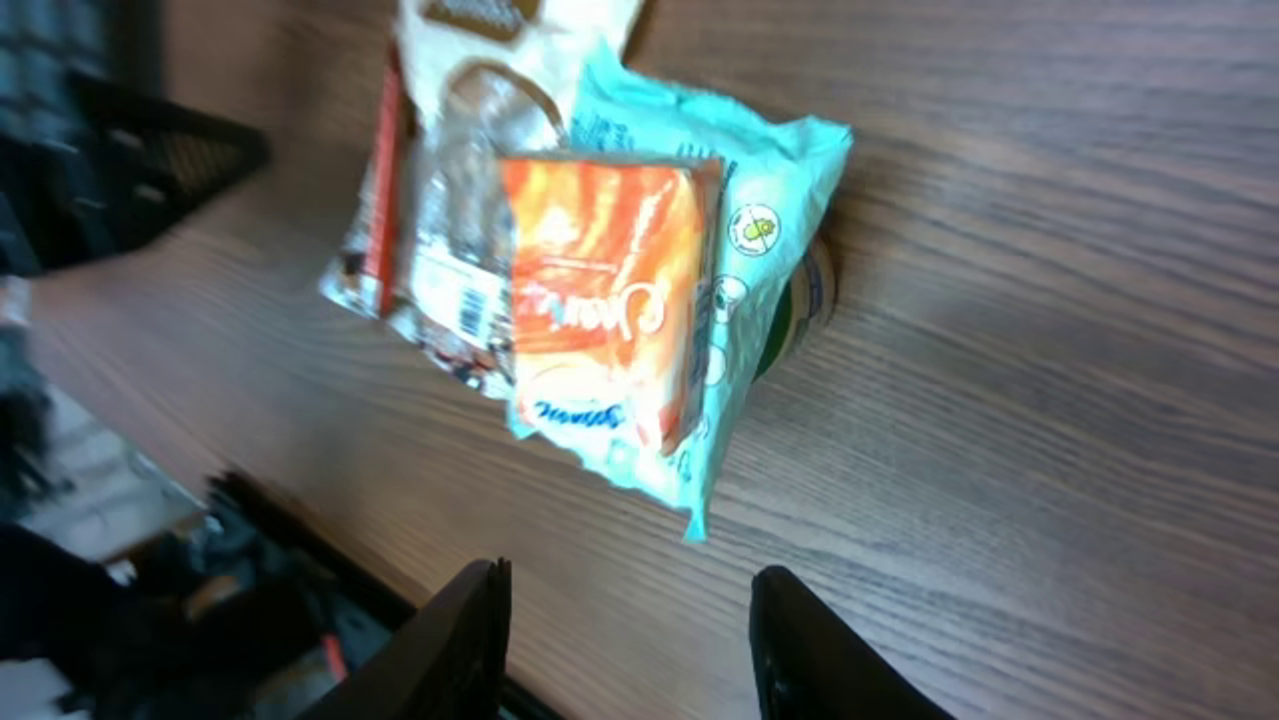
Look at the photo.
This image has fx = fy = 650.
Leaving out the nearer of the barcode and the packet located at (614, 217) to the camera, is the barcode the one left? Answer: yes
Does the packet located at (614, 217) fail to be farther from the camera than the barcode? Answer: yes
